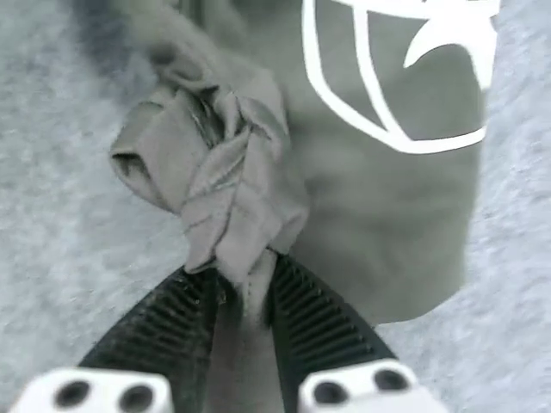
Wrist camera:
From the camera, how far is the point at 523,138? 19.1 centimeters.
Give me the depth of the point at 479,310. 21.8 centimeters.
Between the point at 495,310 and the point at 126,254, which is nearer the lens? The point at 126,254.
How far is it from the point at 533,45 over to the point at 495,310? 13.9 centimeters.
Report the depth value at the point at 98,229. 16.5 centimeters.
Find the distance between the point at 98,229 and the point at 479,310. 20.1 centimeters.
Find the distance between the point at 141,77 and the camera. 15.5 centimeters.
